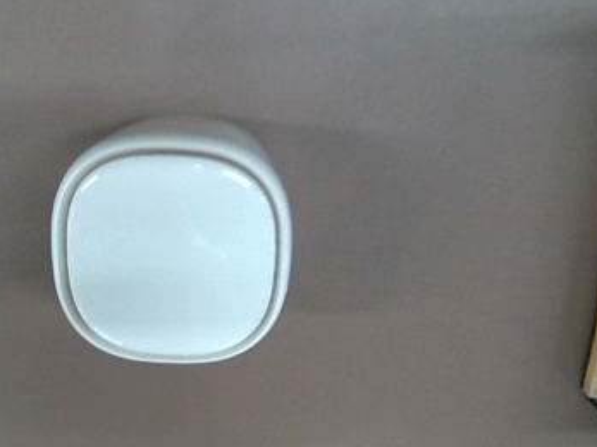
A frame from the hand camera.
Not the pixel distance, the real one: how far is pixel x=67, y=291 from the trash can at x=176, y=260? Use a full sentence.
The trash can at x=176, y=260 lies at a distance from pixel x=67, y=291 of about 2.5 inches.
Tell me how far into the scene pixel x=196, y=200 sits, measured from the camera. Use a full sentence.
Along the camera's viewing axis, pixel x=196, y=200 is 13.7 inches out.
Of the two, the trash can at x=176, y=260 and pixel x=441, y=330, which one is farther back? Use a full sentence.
Comparing the trash can at x=176, y=260 with pixel x=441, y=330, the object at greater depth is pixel x=441, y=330.
